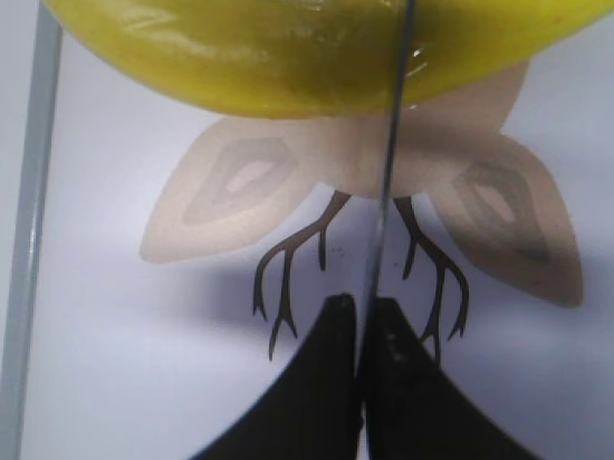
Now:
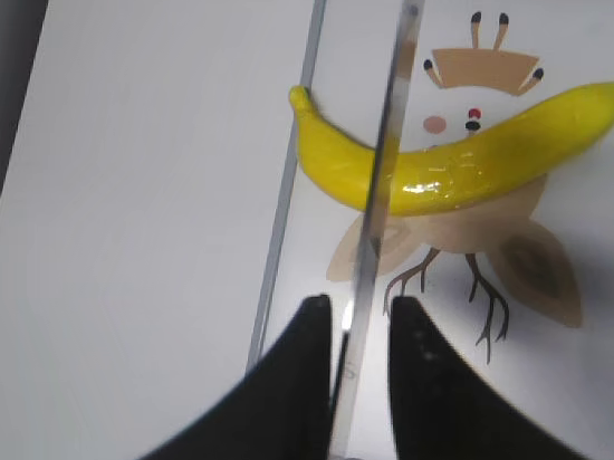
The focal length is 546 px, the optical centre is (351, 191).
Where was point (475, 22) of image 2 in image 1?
out of view
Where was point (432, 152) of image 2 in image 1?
[339, 5]
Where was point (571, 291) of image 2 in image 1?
[564, 251]
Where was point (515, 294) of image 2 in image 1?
[477, 261]
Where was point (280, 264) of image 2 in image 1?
[47, 236]
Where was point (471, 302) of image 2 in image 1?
[407, 278]
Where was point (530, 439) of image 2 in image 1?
on the gripper
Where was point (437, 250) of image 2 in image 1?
[345, 195]
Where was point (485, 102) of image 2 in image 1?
out of view
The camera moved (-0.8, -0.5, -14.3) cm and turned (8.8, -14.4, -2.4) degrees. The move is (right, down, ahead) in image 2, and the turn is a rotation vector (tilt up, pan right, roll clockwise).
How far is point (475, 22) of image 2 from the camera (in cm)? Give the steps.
Match in image 1: out of view, so can't triangulate
Estimated depth ≈ 32.2 cm
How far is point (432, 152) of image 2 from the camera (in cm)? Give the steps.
Match in image 1: (339, 5)
Lens distortion: small
With the camera's turn undone = (339, 5) rotated by (-8.8, 14.4, 2.4) degrees = (482, 94)
Parallax in y = 94 - 152 = -58 px
Pixels from centre = 94 - 191 = -97 px
Depth = (focal length · move down - pixels from centre · move ahead) / parallax = (546 · (-0.5) - (-97) · (-14.3)) / (-58) = (-273 - 1387.1) / (-58) = -1660.1 / (-58) = 28.6 cm
